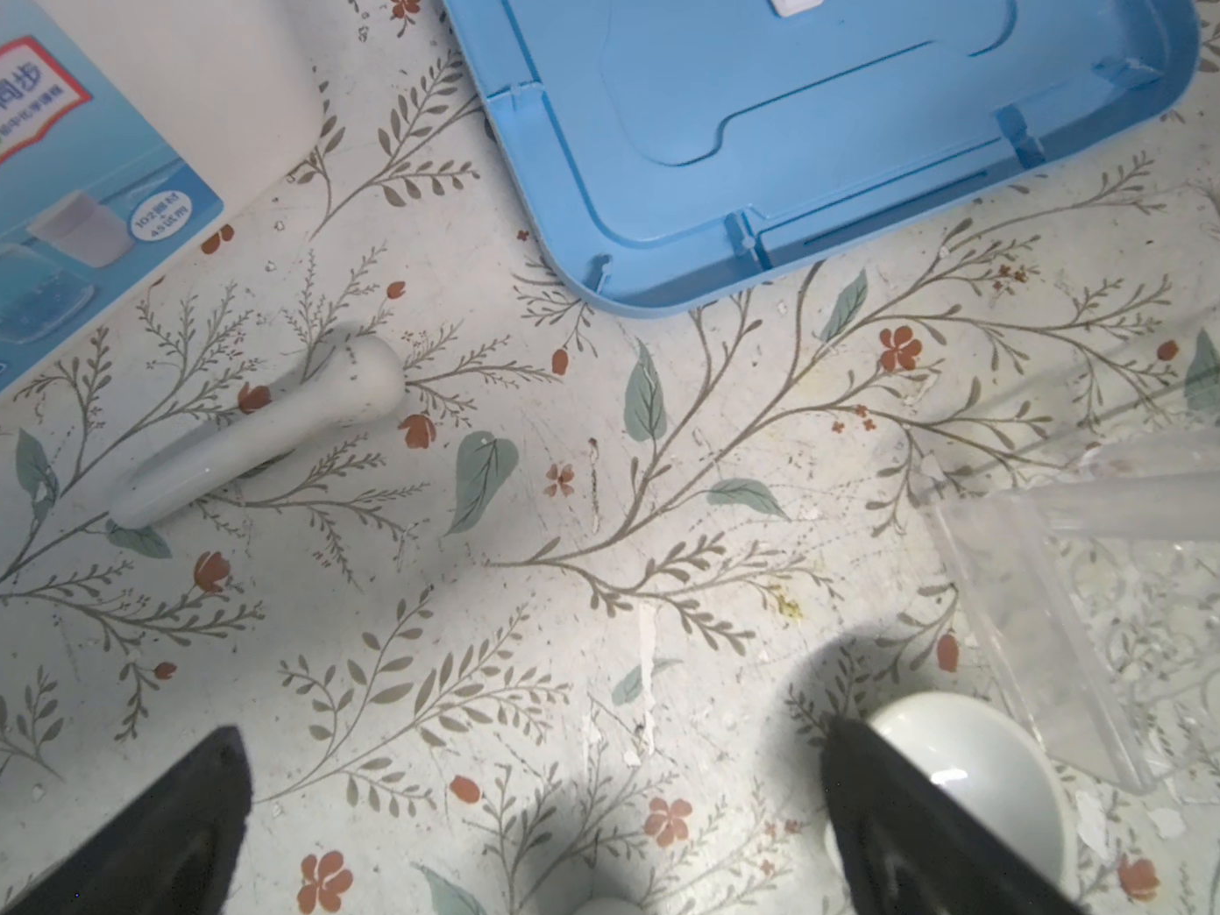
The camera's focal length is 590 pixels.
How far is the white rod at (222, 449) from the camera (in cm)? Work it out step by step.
True span: about 9.7 cm
Opposite edges: (112, 504), (399, 361)
Span in the image = sqrt((399 - 112)^2 + (504 - 361)^2) = 321 px
Depth = focal length * true span / span in the image = 590 * 9.7 / 321 = 17.8 cm
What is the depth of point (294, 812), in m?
0.179
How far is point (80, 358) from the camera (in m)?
0.199
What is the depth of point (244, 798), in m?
0.094
